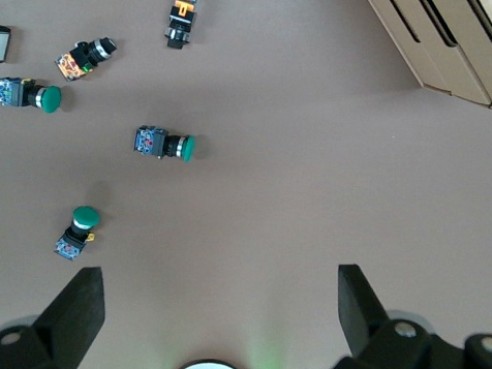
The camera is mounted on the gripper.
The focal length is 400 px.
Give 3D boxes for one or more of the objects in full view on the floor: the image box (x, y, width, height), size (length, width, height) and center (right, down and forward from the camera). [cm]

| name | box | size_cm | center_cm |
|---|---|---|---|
| blue robot with green top | [134, 125, 61, 37] | [8.1, 3.8, 3.0] | [-11.3, -6.0, 56.2] |

